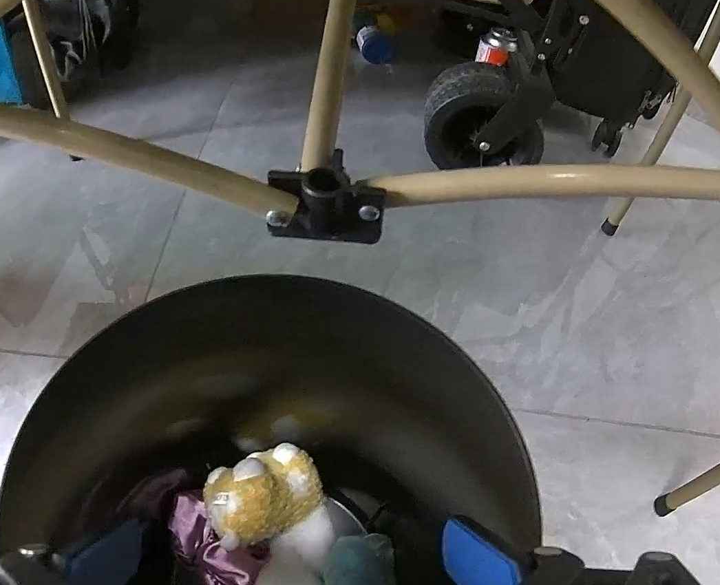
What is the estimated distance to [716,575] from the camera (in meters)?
0.428

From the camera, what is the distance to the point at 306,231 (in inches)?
8.58

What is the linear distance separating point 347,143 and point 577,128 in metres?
0.487

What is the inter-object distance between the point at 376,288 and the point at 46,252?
42.4 cm

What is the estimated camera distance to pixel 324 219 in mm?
213

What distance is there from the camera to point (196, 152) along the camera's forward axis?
2.356 feet

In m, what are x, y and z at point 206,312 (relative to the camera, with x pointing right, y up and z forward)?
(-0.073, -0.009, 0.236)

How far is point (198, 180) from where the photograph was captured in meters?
0.197

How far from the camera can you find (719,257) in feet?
2.536

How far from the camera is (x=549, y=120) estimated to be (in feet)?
3.006

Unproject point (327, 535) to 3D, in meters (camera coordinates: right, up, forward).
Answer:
(-0.022, -0.182, 0.354)

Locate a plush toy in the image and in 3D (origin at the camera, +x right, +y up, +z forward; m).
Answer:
(265, 489), at (-0.061, -0.128, 0.313)

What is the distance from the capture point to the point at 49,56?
0.554m

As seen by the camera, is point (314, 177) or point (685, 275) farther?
point (685, 275)

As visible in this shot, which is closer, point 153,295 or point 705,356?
point 153,295

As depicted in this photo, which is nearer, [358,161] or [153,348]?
[153,348]

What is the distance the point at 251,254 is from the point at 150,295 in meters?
0.129

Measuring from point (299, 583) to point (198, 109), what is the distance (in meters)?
0.734
